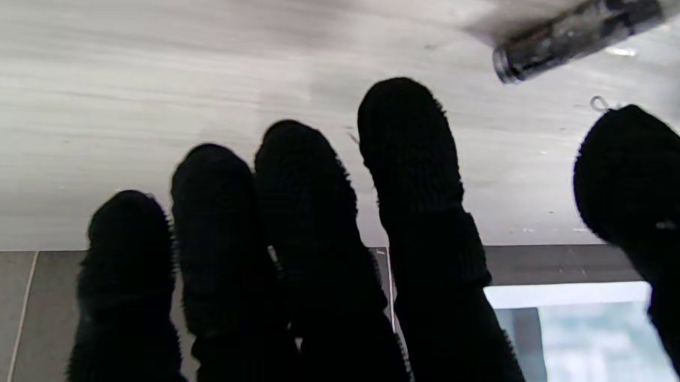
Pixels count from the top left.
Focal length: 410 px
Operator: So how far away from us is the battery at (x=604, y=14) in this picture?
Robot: around 74 millimeters
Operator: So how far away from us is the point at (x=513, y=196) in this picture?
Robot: around 247 millimeters
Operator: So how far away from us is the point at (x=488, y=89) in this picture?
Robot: around 114 millimeters
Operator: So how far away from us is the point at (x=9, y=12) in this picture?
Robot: around 81 millimeters
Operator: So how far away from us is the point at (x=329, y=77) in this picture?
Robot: around 106 millimeters
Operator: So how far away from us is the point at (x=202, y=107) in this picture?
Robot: around 121 millimeters
